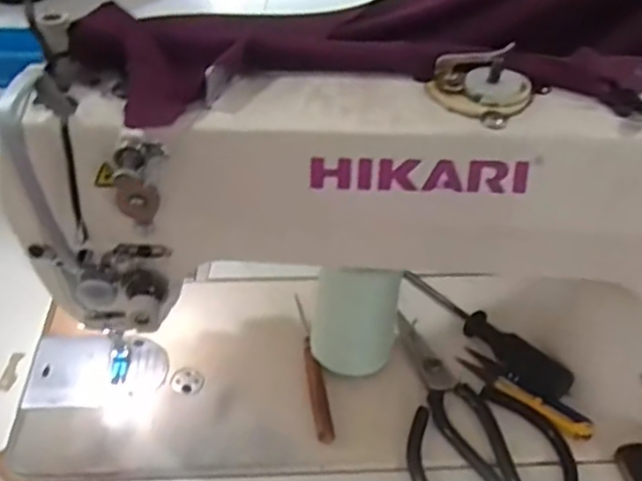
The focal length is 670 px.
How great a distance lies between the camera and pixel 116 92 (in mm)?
346

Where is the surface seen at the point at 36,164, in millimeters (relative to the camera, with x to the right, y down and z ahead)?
(-141, -38, 327)

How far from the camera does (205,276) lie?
565mm

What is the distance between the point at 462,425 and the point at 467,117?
218 millimetres

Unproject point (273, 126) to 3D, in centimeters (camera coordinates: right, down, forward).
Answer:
(-2.3, -5.6, 33.0)

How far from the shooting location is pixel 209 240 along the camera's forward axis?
0.37 metres

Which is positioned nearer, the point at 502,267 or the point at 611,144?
the point at 611,144

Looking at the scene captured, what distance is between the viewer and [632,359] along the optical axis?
1.416ft

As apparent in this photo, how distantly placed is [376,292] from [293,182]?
0.13m

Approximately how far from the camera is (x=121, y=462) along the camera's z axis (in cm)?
42.8

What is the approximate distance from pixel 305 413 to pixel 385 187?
0.605ft

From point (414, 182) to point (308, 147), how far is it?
0.187 ft

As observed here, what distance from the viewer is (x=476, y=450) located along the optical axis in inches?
17.34

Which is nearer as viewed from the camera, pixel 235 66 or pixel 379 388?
pixel 235 66

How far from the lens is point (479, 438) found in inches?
17.57

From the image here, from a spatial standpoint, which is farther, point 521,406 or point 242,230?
point 521,406

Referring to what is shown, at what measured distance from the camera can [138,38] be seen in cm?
34.1

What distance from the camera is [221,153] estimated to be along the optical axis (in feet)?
1.09

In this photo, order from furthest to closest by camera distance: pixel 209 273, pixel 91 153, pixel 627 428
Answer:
pixel 209 273 → pixel 627 428 → pixel 91 153

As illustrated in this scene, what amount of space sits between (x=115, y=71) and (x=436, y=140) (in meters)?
0.17

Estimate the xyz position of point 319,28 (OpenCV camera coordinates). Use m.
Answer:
(-0.001, -0.124, 0.392)

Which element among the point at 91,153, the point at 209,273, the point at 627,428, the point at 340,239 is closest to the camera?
the point at 91,153
